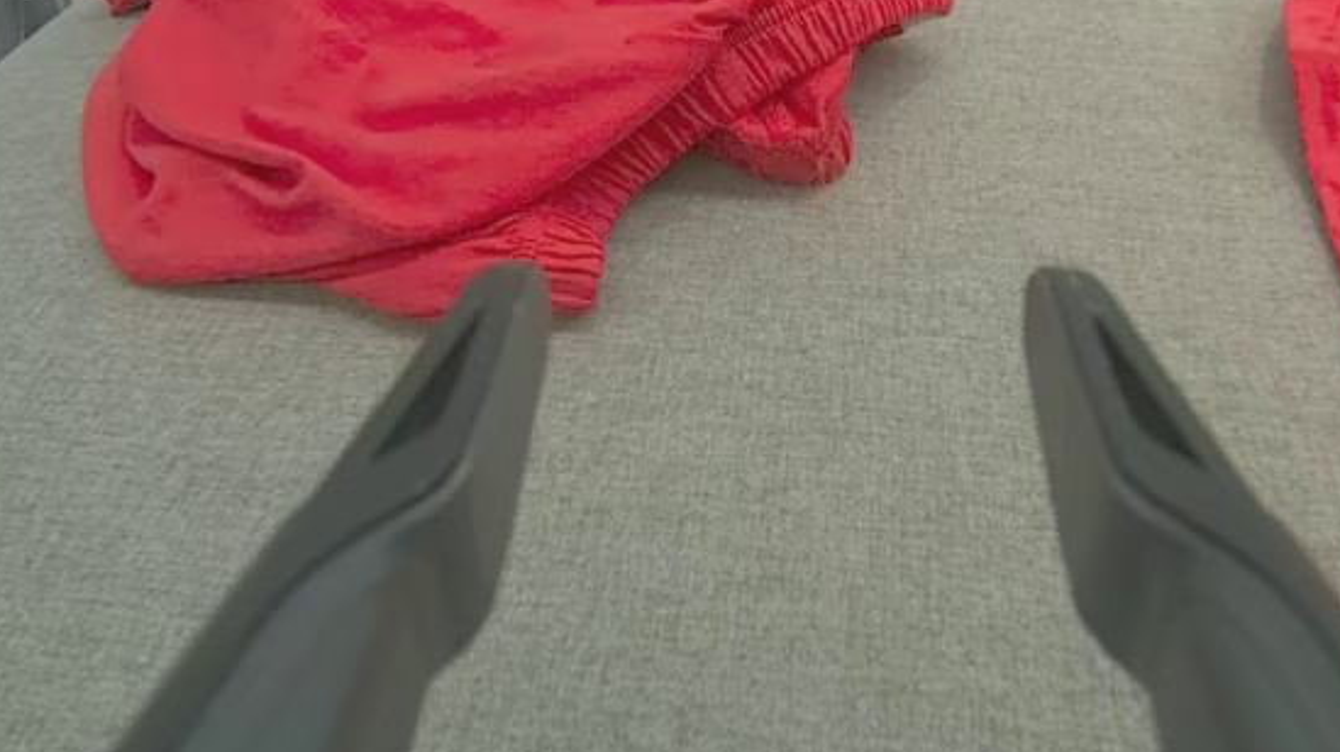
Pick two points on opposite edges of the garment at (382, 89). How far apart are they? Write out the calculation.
True span ≈ 19.4 cm
Opposite edges: (87, 116), (858, 47)
Span in pixels = √((858 - 87)² + (116 - 47)²) = 774 px
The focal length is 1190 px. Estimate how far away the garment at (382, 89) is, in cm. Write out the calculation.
Distance from the camera = focal length · true span / span in pixels = 1190 · 19.4 / 774 = 29.8 cm
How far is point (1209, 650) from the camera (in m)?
0.072
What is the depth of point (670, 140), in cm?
27.8
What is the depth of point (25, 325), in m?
0.261
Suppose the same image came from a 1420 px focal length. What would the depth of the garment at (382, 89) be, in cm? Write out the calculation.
Distance from the camera = focal length · true span / span in pixels = 1420 · 19.4 / 774 = 35.6 cm
